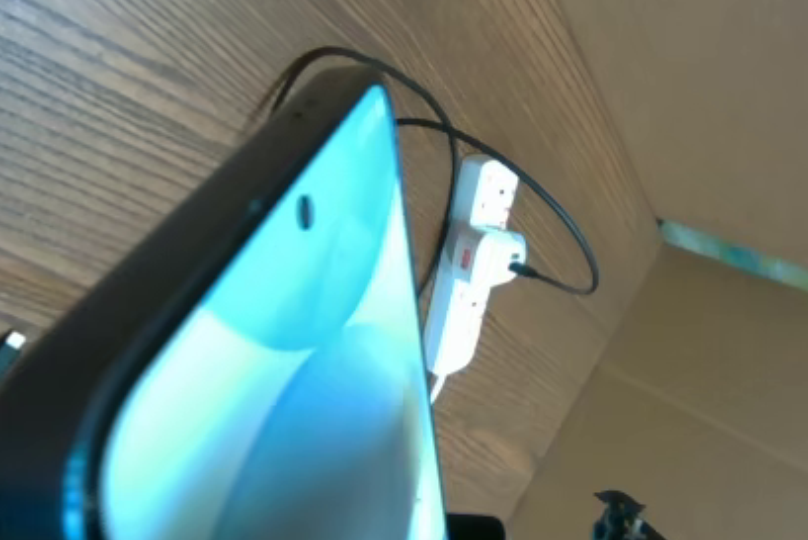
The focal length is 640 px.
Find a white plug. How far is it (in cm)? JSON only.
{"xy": [484, 248], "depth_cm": 53.7}
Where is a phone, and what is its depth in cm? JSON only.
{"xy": [208, 485], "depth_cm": 4.6}
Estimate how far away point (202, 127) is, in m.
0.373
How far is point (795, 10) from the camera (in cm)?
44.1
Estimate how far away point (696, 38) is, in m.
0.519
